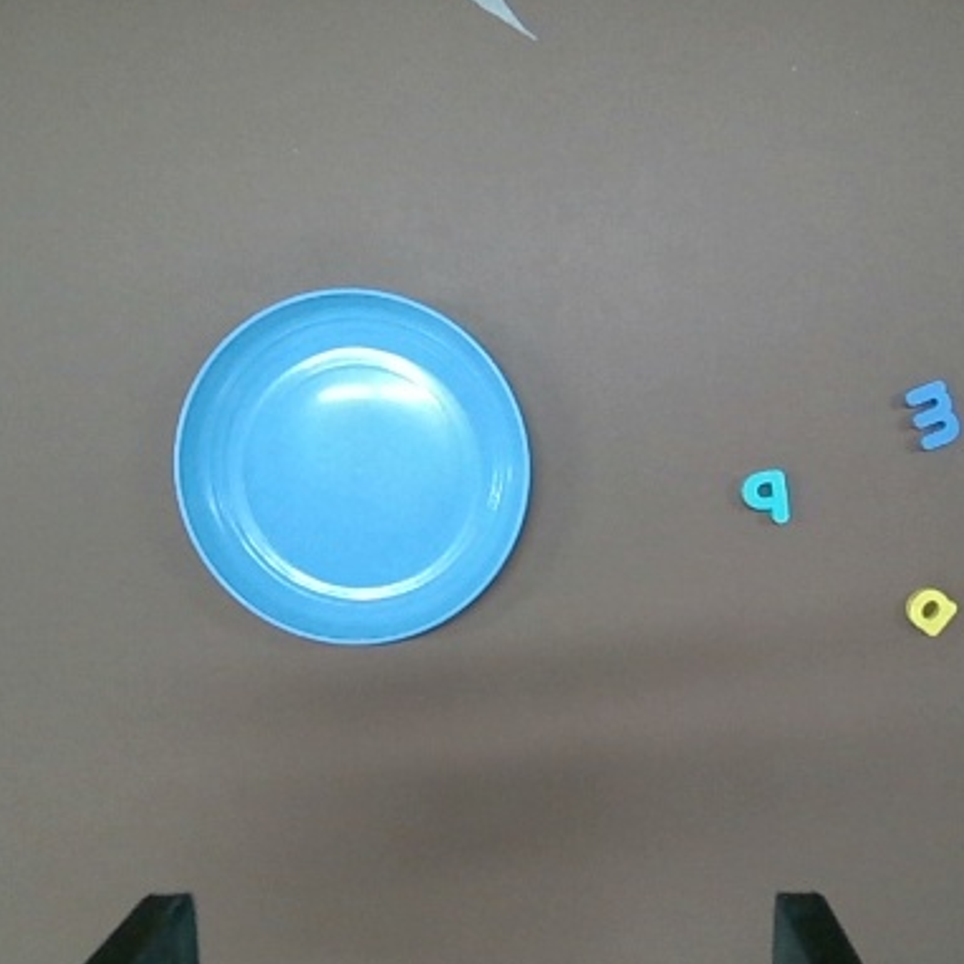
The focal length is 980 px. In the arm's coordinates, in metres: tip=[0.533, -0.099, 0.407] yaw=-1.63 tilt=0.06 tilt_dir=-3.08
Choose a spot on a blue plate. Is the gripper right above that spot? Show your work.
Blue plate: pixel (349, 460)
Where the gripper would land: (528, 551)
Error right in the picture ≈ -0.100 m
Error up in the picture ≈ 0.055 m
Picture right, in the arm's axes = (cos(yaw), sin(yaw)) = (cos(-1.63), sin(-1.63)) = (-0.059, -0.998)
Picture up, in the arm's axes = (-sin(yaw), cos(yaw)) = (0.998, -0.059)
Move = error right * picture right + error up * picture up = -0.100 * (-0.059, -0.998) + 0.055 * (0.998, -0.059) = (0.061, 0.097) m
New position = tip + move = (0.533, -0.099) + (0.061, 0.097) = (0.594, -0.002) m
Distance to move = sqrt(0.061^2 + 0.097^2) = 0.115 m
Lined up (within 0.02 m)? 0.115 >= 0.02, so no
